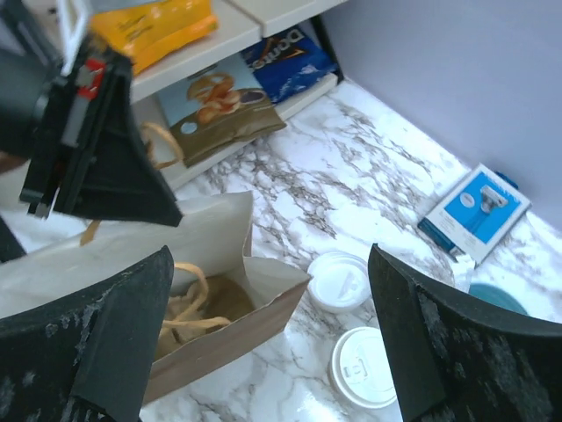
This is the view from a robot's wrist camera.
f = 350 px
Operator: how far sideways is the paper bag @ x=209, y=239 from the tool tip
Robot: 2.4 in left.
